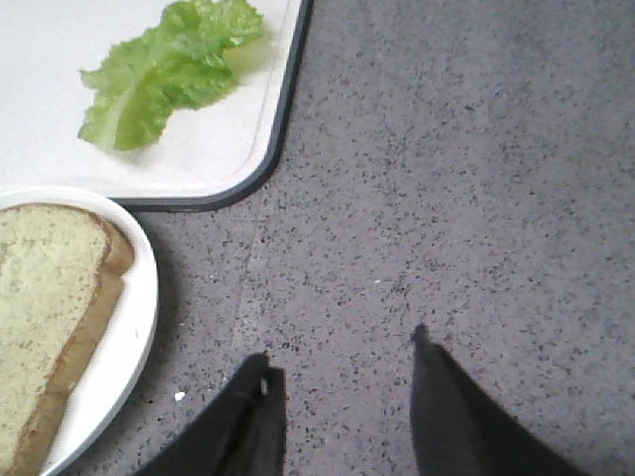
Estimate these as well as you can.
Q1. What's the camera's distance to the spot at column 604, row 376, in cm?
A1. 25.2cm from the camera.

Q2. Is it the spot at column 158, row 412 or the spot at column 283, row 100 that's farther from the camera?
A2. The spot at column 283, row 100 is further away.

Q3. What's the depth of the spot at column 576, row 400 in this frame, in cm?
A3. Somewhere near 24.8cm.

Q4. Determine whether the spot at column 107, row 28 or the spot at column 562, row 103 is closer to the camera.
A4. The spot at column 562, row 103, I think.

